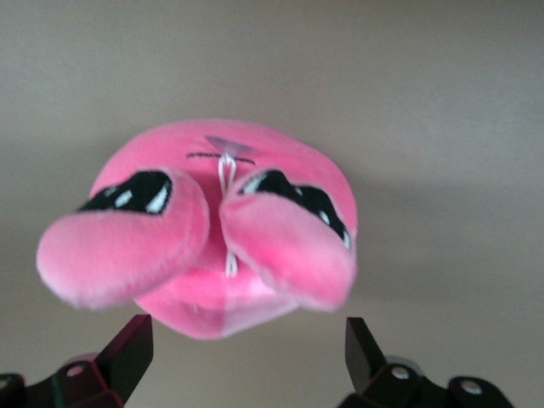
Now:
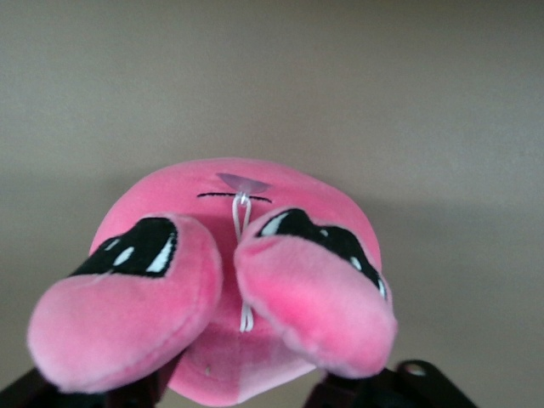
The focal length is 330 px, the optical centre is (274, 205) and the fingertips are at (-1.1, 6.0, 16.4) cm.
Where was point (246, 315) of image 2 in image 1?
[231, 262]
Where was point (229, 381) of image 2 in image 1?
[215, 318]
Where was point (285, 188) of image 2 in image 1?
[268, 151]
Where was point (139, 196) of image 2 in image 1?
[133, 153]
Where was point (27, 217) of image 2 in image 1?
[23, 173]
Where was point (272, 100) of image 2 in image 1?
[262, 62]
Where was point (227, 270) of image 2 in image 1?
[213, 221]
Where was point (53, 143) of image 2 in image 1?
[49, 98]
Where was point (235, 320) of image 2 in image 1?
[221, 267]
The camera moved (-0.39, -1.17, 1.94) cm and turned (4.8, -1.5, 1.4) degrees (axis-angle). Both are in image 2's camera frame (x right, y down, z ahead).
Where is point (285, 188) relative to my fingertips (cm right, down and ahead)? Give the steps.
Same point in image 1: (268, 151)
Lens distortion: small
Without the rotation = (268, 151) rotated by (-4.8, 1.5, -1.4) degrees = (276, 179)
Shift in x = 276 − 285 = -9 px, too small to triangulate
Estimated depth ≈ 18.4 cm
Right of the camera = (x − centre x) × depth / focal length = (285 − 274) × 18.4 / 330 = 0.6 cm
Down from the camera = (y − centre y) × depth / focal length = (188 − 205) × 18.4 / 330 = -0.9 cm
From the fingertips = (right, down, depth) − fingertips = (0.6, -0.9, 18.4) − (-1.1, 6.0, 16.4) = (1.7, -6.9, 2.0) cm
Between the fingers? no
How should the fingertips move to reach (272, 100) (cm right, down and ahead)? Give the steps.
Same point in image 1: (262, 62)
Lens distortion: small
Without the rotation = (262, 62) rotated by (-4.8, 1.5, -1.4) degrees = (268, 94)
Shift in y = 94 − 100 = -6 px, too small to triangulate
Estimated depth ≈ 26.8 cm
Right of the camera = (x − centre x) × depth / focal length = (272 − 274) × 26.8 / 330 = -0.2 cm
Down from the camera = (y − centre y) × depth / focal length = (100 − 205) × 26.8 / 330 = -8.5 cm
From the fingertips = (right, down, depth) − fingertips = (-0.2, -8.5, 26.8) − (-1.1, 6.0, 16.4) = (0.9, -14.5, 10.4) cm
Between the fingers? no
